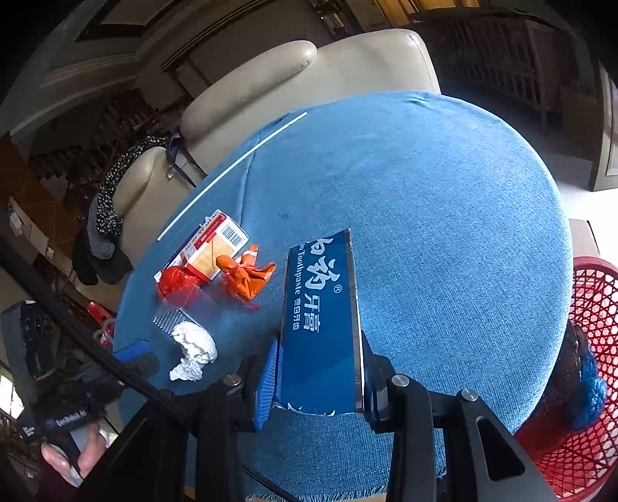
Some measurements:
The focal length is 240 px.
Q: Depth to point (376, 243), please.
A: roughly 8.0 inches
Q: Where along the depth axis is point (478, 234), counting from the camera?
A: roughly 6.1 inches
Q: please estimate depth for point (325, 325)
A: roughly 4.2 inches
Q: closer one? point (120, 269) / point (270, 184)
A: point (270, 184)
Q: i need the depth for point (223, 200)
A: roughly 17.9 inches
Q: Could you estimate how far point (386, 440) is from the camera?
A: roughly 4.4 inches
